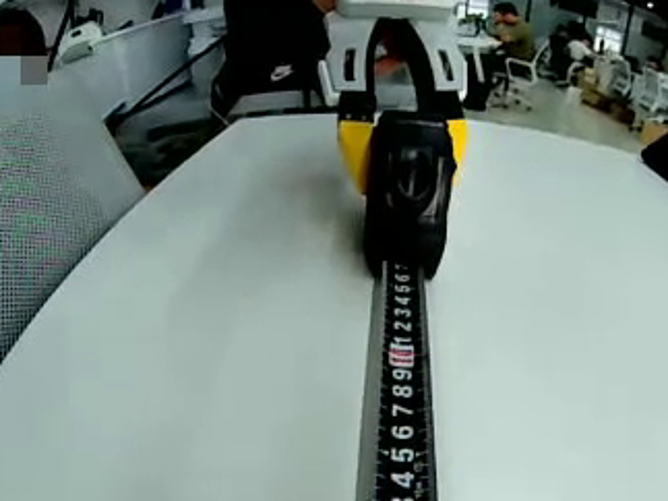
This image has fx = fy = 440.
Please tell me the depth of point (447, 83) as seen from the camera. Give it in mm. 297 millimetres.
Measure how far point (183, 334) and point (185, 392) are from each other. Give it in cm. 4.3 centimetres.
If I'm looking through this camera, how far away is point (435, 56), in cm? 29.1 centimetres.
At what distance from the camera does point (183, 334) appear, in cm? 21.6 centimetres.
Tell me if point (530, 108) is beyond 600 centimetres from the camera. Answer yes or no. No.
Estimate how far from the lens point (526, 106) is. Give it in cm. 382.2 centimetres.
